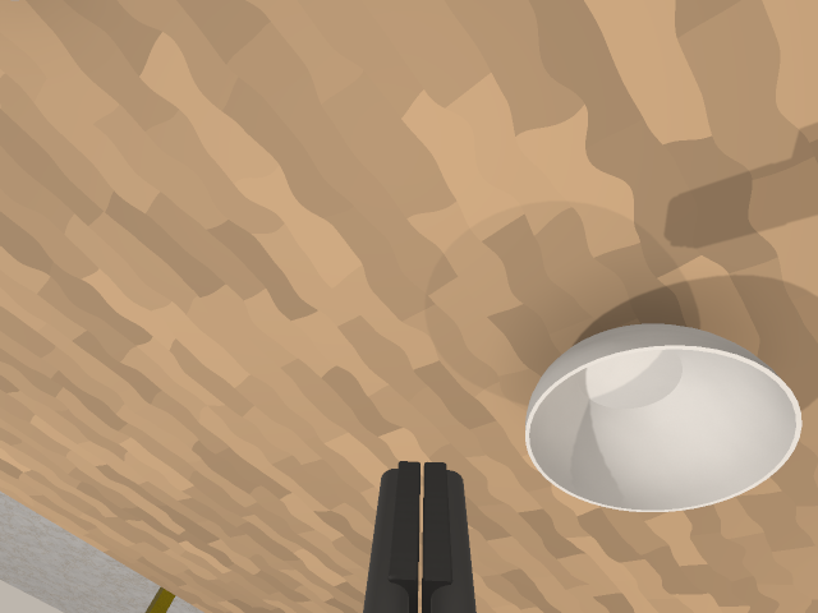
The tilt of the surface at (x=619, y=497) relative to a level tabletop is 84 deg.
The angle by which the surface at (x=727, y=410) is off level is 51 deg.
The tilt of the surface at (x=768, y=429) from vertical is 15 deg.
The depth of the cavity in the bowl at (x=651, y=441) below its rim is 5 cm.
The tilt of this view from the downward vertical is 35 deg.
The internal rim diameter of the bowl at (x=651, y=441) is 13 cm.
